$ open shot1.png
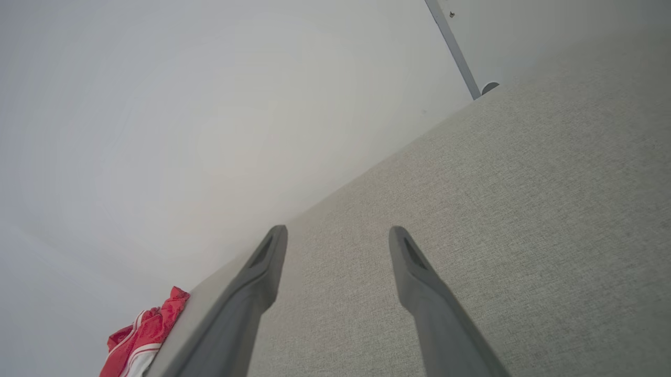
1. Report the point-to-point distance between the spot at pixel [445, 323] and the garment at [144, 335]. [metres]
0.678 m.
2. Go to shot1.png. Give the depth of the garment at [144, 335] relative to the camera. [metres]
0.522 m.
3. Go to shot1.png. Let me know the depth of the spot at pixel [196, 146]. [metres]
0.660 m.
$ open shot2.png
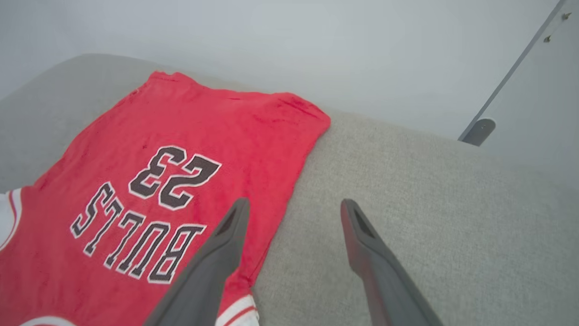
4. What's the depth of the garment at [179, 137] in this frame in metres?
0.338 m.
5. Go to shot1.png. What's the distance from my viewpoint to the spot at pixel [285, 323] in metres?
0.299 m.
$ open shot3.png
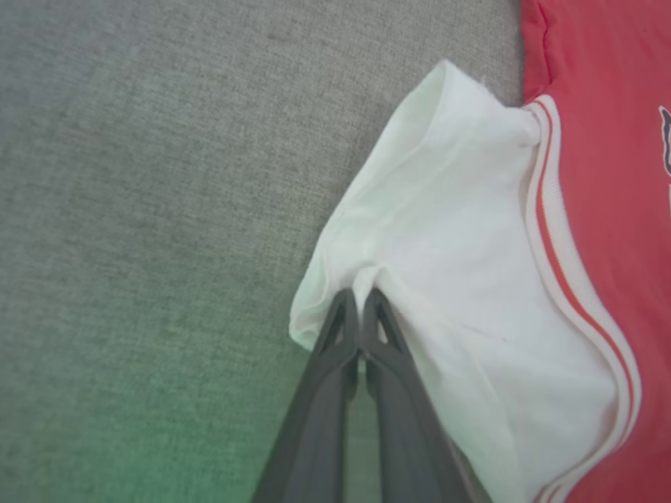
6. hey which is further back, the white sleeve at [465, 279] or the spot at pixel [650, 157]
The spot at pixel [650, 157].
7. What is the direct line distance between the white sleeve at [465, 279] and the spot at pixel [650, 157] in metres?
0.122 m.
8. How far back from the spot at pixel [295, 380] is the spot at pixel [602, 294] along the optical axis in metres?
0.021 m.
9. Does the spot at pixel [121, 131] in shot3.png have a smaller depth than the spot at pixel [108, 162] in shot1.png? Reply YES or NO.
YES.
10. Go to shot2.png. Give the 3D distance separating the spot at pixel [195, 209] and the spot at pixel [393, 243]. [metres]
0.223 m.
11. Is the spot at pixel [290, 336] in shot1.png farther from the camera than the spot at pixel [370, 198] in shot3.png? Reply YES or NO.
YES.
